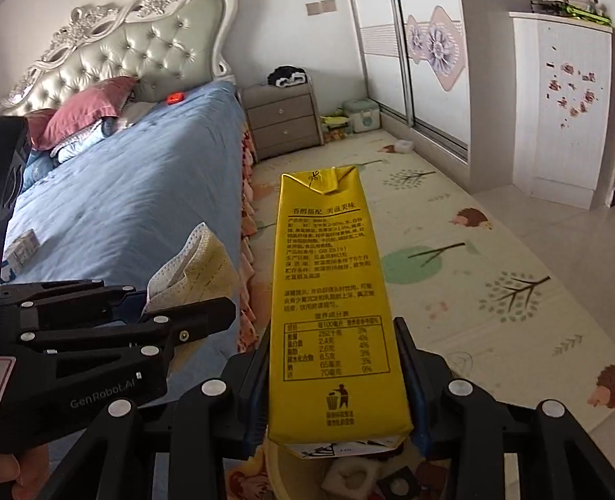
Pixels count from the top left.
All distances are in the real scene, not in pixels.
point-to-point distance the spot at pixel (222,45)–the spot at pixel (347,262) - 211.4 centimetres
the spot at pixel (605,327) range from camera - 56.2 centimetres
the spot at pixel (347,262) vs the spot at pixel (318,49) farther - the spot at pixel (318,49)
